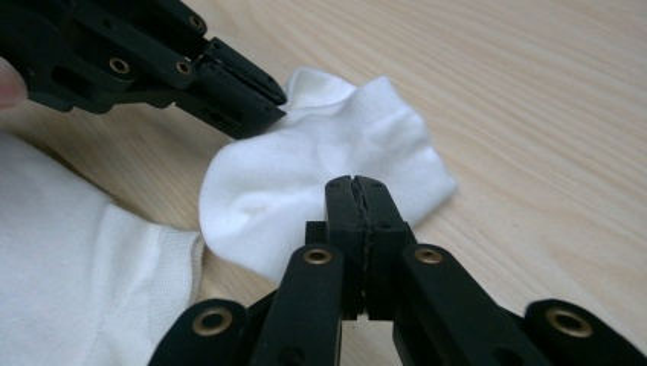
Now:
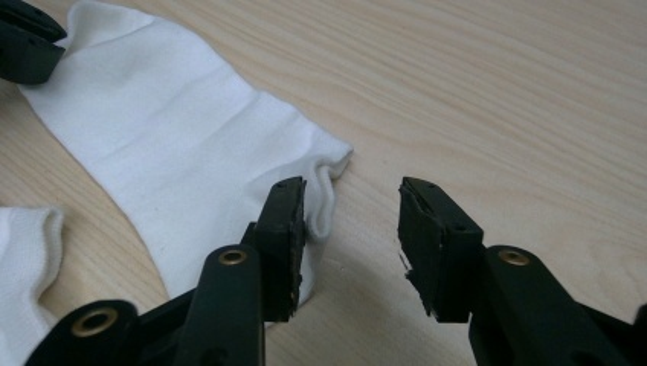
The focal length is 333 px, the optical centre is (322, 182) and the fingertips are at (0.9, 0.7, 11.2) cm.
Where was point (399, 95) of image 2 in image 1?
[530, 152]
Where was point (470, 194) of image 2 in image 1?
[613, 275]
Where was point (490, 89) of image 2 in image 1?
[634, 155]
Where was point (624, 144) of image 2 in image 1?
out of view
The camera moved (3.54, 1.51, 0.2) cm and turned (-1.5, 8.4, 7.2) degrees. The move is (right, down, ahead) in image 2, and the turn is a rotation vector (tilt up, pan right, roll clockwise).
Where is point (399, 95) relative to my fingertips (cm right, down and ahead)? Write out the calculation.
Match in image 1: (530, 152)
Lens distortion: small
Without the rotation = (530, 152) rotated by (1.5, -8.4, -7.2) degrees = (463, 125)
Disparity in x = 463 - 399 = 64 px
Pixels from centre = 463 - 322 = 141 px
Depth = (focal length * move right - pixels from centre * move ahead) / disparity = (333 * 3.54 - 141 * 0.2) / 64 = (1178.82 - 28.2) / 64 = 1150.62 / 64 = 18.0 cm
Right of the camera = (x - centre x) * depth / focal length = (399 - 322) * 18.0 / 333 = 4.2 cm
Down from the camera = (y - centre y) * depth / focal length = (95 - 182) * 18.0 / 333 = -4.7 cm
Offset = (right, down, depth) - fingertips = (4.2, -4.7, 18.0) - (0.9, 0.7, 11.2) = (3.3, -5.4, 6.8) cm
Between the fingers? no
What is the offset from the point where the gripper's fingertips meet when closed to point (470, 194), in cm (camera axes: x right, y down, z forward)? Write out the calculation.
Match in image 1: (613, 275)
Lens distortion: small
Without the rotation = (613, 275) rotated by (1.5, -8.4, -7.2) degrees = (542, 226)
Disparity in x = 542 - 470 = 72 px
Pixels from centre = 542 - 322 = 220 px
Depth = (focal length * move right - pixels from centre * move ahead) / disparity = (333 * 3.54 - 220 * 0.2) / 72 = (1178.82 - 44) / 72 = 1134.82 / 72 = 15.8 cm
Right of the camera = (x - centre x) * depth / focal length = (470 - 322) * 15.8 / 333 = 7.0 cm
Down from the camera = (y - centre y) * depth / focal length = (194 - 182) * 15.8 / 333 = 0.6 cm
Offset = (right, down, depth) - fingertips = (7.0, 0.6, 15.8) - (0.9, 0.7, 11.2) = (6.1, -0.1, 4.6) cm
Between the fingers? no
